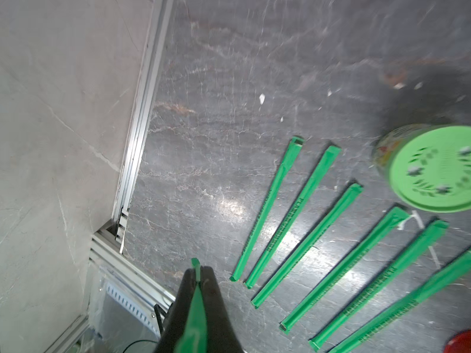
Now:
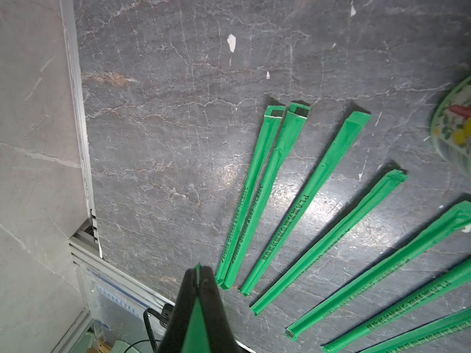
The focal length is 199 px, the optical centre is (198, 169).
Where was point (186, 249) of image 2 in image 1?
[204, 244]
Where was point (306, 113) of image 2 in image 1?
[301, 143]
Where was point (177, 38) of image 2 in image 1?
[229, 91]
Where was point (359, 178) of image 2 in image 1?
[335, 188]
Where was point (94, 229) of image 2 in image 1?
[119, 227]
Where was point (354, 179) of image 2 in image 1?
[332, 189]
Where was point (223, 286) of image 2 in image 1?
[231, 279]
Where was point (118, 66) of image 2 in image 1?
[184, 101]
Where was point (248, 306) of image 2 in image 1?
[249, 300]
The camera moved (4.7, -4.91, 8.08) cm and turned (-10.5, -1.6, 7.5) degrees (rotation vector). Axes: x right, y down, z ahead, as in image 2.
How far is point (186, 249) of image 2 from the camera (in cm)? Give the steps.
In image 1: (204, 244)
Lens distortion: small, but non-square pixels can throw off triangulation
Depth ≈ 26.8 cm
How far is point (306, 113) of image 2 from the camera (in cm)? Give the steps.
In image 1: (301, 143)
Lens distortion: small
Corrected for the turn = (301, 143) rotated by (10.5, 1.6, -7.5) degrees = (306, 89)
Disparity in y = 89 - 113 = -24 px
Pixels from centre = 89 - 169 = -80 px
Depth = (focal length * move down - pixels from centre * move ahead) / disparity = (199 * (-4.91) - (-80) * 8.08) / (-24) = (-977.09 - (-646.4)) / (-24) = -330.69 / (-24) = 13.8 cm
